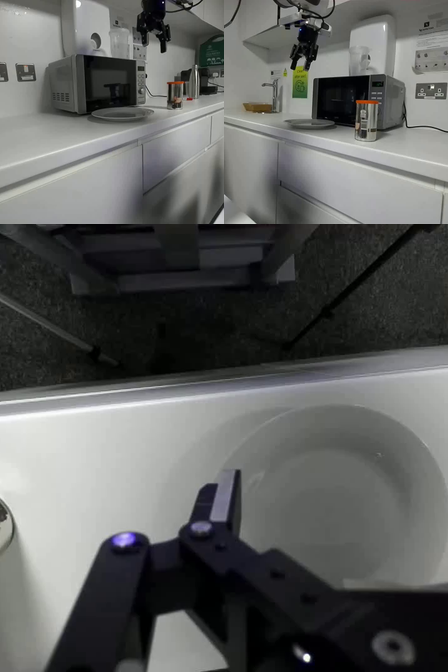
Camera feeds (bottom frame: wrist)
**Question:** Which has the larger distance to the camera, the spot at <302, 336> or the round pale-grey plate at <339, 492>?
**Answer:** the spot at <302, 336>

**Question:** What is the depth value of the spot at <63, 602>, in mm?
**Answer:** 415mm

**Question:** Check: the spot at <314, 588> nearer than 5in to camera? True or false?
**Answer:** true

